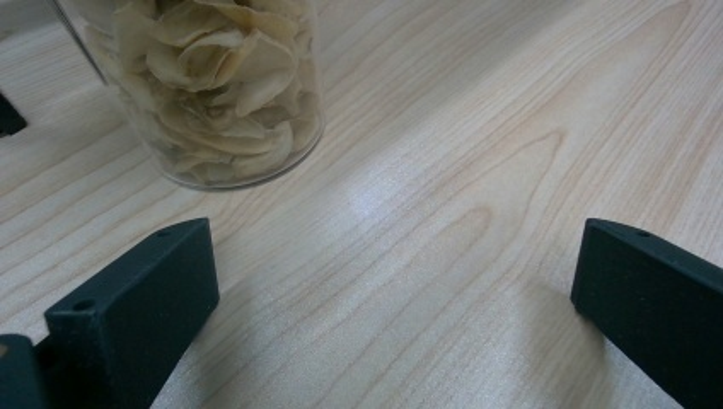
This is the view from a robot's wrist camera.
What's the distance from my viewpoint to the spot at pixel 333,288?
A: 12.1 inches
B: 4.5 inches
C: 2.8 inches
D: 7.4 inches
B
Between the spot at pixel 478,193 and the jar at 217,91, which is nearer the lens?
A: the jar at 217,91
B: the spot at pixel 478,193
A
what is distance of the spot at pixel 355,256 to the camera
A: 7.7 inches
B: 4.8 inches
B
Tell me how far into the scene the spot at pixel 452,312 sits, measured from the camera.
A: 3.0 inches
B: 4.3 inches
B
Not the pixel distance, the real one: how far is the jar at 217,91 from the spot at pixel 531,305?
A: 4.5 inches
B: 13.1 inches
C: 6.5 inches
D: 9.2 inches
A
